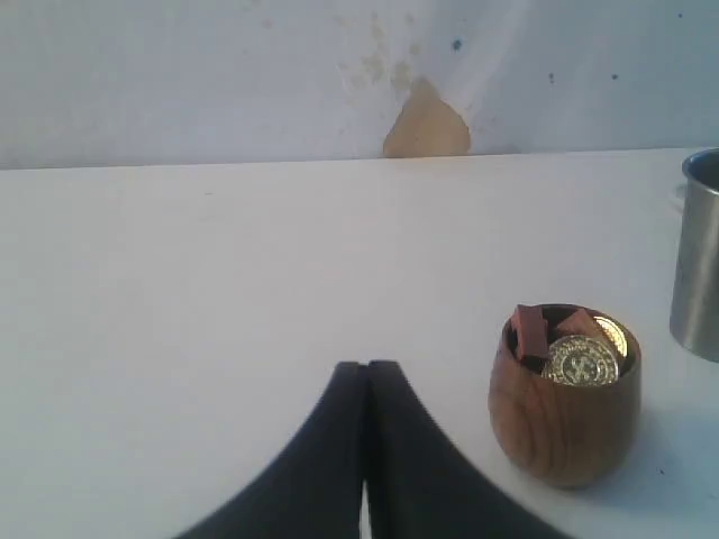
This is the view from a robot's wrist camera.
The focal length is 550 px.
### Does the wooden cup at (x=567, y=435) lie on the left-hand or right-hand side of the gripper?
I'm going with right.

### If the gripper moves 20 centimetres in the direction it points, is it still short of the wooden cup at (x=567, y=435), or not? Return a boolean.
False

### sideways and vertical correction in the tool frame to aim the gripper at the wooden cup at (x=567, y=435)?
Move the gripper 9.6 centimetres to the right and 10.4 centimetres down.

